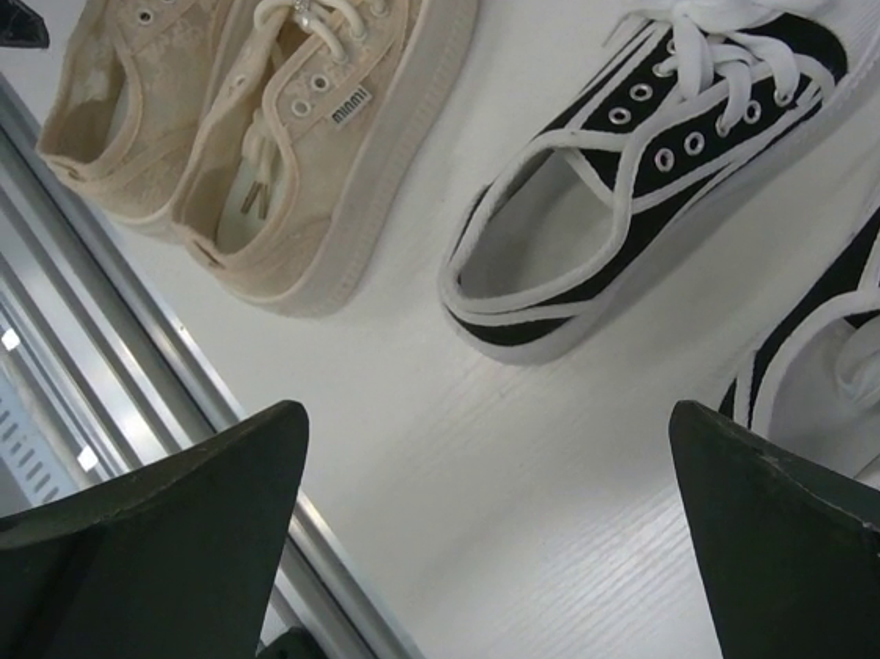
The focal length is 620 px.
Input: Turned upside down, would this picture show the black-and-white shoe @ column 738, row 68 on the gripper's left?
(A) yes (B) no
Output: (A) yes
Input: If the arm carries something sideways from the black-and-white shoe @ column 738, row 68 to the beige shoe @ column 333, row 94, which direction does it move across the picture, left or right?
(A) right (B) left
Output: (B) left
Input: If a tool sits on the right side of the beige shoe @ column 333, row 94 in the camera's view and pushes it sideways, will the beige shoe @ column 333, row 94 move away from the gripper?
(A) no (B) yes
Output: (B) yes
